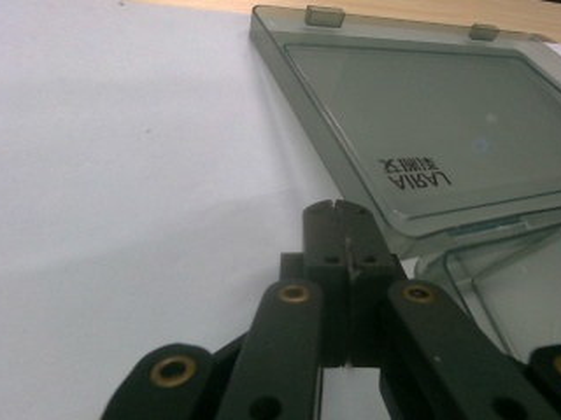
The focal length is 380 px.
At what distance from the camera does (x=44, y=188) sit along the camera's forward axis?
116mm

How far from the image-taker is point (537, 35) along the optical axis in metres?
0.332

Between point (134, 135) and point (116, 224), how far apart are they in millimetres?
35

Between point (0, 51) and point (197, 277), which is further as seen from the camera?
point (0, 51)

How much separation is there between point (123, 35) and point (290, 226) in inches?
4.14

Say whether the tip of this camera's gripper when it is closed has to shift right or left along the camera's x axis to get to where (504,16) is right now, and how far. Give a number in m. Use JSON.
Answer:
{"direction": "right", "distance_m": 0.189}

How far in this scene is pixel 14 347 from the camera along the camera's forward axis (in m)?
0.094

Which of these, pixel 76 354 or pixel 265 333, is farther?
pixel 76 354

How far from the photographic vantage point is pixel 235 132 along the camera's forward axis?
0.148 metres

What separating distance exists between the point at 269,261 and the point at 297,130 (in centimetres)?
6.1

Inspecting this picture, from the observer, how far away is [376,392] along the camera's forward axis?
11.1 cm

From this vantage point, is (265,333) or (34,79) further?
(34,79)

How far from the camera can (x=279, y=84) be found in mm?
168

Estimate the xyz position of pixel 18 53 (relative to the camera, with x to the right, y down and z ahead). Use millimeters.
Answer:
(-93, -56, 138)

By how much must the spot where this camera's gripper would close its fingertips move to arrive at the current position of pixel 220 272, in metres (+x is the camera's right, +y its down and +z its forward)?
(-0.033, 0.012, 0.005)

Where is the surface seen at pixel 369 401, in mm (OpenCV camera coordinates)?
(26, 56, 109)

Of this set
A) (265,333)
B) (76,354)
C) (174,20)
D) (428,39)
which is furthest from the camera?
(428,39)

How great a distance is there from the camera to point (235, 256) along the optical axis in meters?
0.122

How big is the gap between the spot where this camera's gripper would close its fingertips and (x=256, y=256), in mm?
26

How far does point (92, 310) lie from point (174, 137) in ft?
0.214

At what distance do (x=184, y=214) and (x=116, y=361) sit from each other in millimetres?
47

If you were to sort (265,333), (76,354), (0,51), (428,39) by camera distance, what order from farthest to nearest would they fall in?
(428,39) > (0,51) > (76,354) > (265,333)

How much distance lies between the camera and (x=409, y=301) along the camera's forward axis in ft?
0.220

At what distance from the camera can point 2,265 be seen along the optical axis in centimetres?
10.3

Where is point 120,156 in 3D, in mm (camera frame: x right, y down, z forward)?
(-53, -18, 129)

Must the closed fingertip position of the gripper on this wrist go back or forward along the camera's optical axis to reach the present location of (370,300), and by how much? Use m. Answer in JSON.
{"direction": "back", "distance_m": 0.039}

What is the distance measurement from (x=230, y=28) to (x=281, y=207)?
0.097 meters
